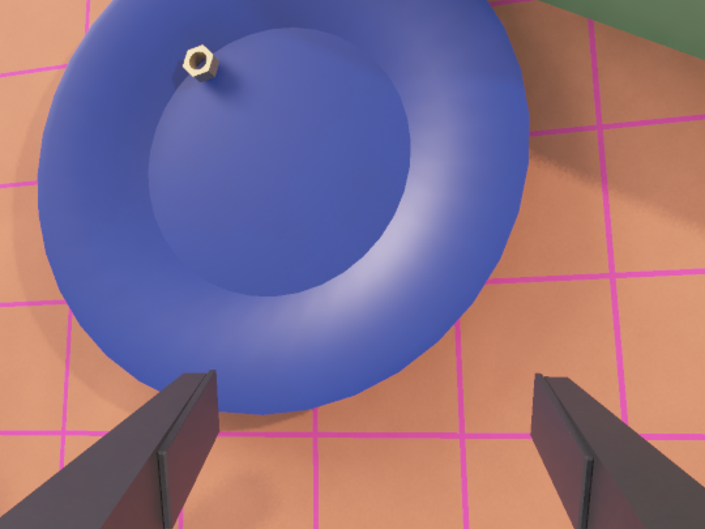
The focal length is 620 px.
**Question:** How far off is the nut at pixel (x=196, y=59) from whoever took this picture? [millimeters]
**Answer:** About 211 millimeters.

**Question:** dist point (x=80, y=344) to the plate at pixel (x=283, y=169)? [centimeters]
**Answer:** About 9.2 centimeters.

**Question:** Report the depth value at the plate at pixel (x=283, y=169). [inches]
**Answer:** About 7.9 inches.

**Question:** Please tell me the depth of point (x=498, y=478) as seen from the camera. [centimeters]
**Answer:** About 17.4 centimeters.

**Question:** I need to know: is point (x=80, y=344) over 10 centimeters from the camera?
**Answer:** Yes.

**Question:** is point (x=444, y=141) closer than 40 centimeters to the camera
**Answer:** Yes.

